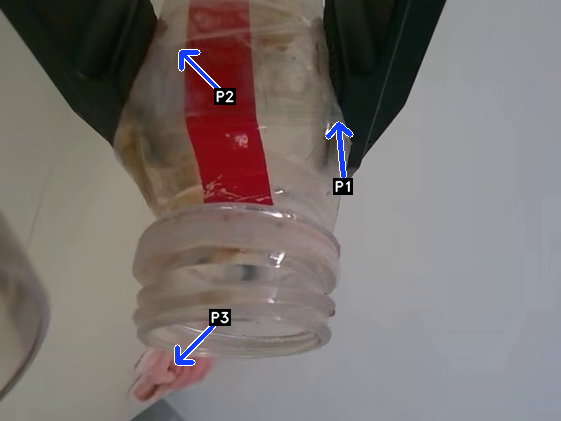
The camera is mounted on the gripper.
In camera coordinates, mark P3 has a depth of 0.565 m.
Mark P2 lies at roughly 0.064 m from the camera.
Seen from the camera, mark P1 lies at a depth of 0.066 m.
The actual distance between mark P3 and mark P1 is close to 0.595 m.
